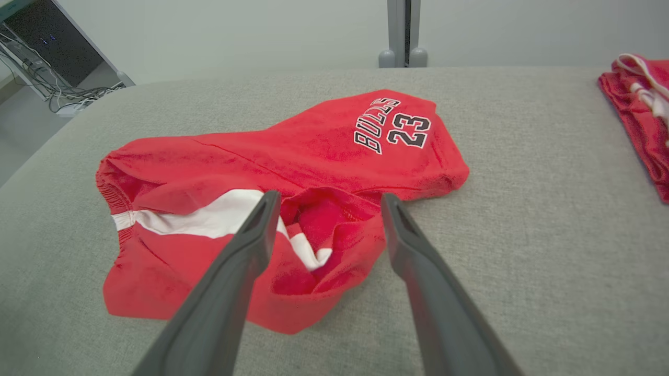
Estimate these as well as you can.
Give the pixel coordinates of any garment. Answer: (293, 172)
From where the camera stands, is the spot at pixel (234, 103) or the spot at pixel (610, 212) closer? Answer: spot at pixel (610, 212)
